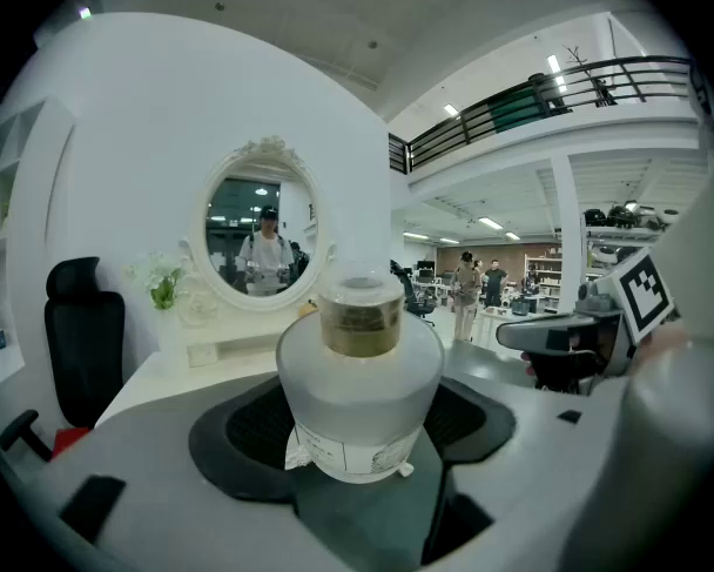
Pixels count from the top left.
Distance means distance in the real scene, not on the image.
direct distance the point at (229,291)–the point at (469,194) = 159.7 inches.
small frosted bottle position in the image = (358,389)
